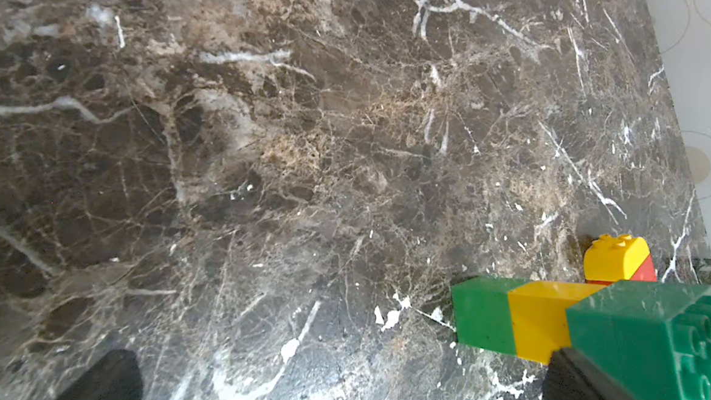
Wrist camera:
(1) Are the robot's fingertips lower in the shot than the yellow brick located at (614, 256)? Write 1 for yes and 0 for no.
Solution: 1.
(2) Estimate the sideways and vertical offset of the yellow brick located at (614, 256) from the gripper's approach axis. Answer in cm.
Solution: In the gripper frame, pointing the fingers straight at the yellow brick located at (614, 256) calls for a shift of 23.0 cm right and 14.6 cm down.
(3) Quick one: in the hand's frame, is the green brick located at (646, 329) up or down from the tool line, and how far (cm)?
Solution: The gripper's vertical error to the green brick located at (646, 329), expressed in its own frame, is 4.4 cm down.
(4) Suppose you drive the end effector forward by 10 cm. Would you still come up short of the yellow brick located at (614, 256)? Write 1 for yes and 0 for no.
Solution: 1
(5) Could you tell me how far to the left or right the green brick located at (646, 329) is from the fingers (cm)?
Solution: 11.9 cm right or so.
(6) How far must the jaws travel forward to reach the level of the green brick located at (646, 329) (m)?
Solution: The green brick located at (646, 329) is 0.048 m ahead.
